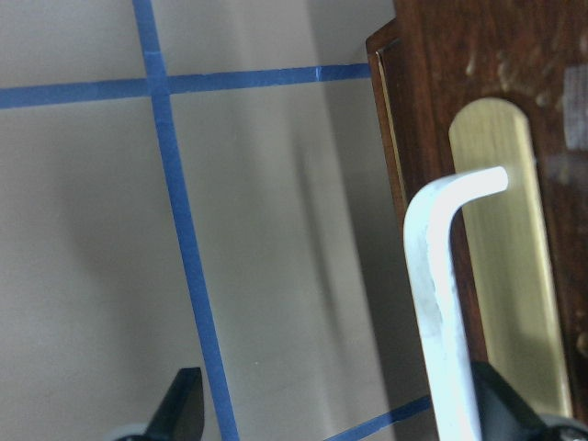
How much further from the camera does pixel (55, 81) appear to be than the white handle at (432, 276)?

Estimated 8.8 centimeters.

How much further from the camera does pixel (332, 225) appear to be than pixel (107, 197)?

Estimated 5.2 centimeters.

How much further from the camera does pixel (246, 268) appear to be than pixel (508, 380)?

Estimated 10.8 centimeters.

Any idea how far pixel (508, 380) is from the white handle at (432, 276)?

Approximately 5.7 centimeters.

